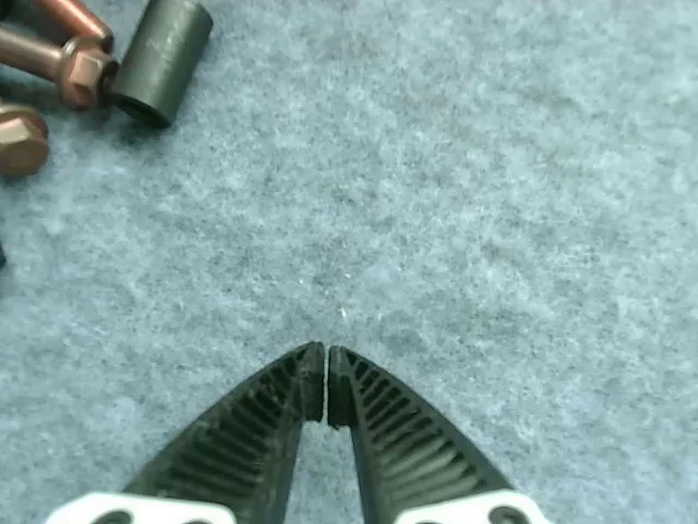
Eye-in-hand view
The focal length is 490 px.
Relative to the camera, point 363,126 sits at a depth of 15 cm.
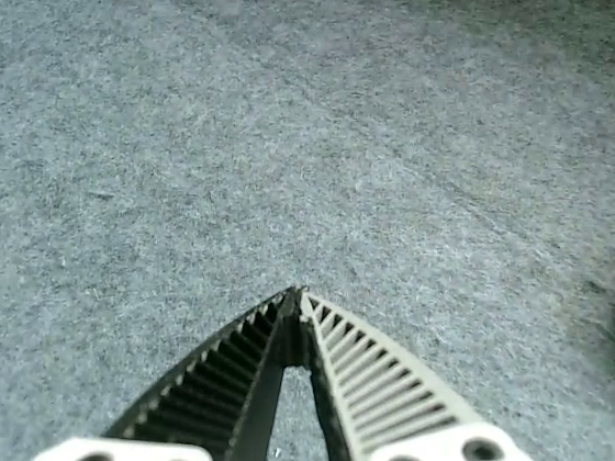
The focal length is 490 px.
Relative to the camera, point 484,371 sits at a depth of 19 cm.
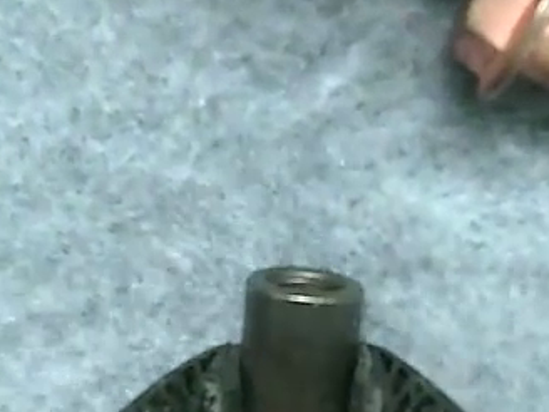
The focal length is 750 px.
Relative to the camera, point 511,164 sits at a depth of 11 cm.
